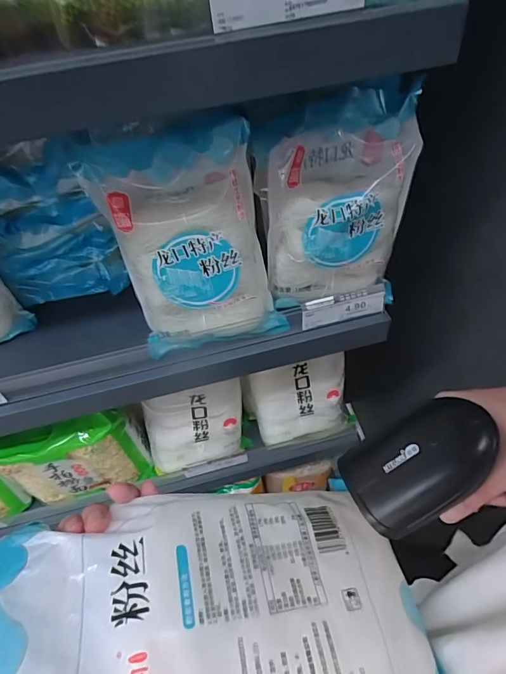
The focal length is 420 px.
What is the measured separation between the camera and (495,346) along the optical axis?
61.3 cm

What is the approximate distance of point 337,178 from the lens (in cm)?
42.9

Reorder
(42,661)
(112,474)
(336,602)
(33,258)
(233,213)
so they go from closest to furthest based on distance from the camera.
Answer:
(42,661) < (336,602) < (233,213) < (33,258) < (112,474)

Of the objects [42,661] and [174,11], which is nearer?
[42,661]

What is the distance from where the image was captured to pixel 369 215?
41.7cm

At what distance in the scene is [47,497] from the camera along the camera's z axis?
0.642 meters

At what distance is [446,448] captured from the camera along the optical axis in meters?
0.262

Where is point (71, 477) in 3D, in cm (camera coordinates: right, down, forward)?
(-26.3, 20.5, 60.4)

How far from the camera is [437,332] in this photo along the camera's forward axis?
72.0cm

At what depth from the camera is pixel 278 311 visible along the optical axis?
1.655ft

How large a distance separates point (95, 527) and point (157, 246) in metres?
0.251

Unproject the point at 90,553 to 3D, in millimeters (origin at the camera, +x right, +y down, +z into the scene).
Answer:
(-92, 123, 237)

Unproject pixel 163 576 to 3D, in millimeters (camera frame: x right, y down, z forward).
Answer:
(-49, 132, 229)

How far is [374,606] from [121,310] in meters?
0.408

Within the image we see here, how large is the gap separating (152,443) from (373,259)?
44.0cm

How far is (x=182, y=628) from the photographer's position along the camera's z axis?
21.5 cm

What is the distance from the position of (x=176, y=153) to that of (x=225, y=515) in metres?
0.297

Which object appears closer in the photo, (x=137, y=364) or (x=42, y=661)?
(x=42, y=661)

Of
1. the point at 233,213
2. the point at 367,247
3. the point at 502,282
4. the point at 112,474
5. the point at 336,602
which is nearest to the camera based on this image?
the point at 336,602

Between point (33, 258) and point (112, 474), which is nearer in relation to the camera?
point (33, 258)

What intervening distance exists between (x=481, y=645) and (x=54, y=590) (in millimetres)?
245

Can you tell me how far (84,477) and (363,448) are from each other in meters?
0.476

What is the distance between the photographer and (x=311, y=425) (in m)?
0.686
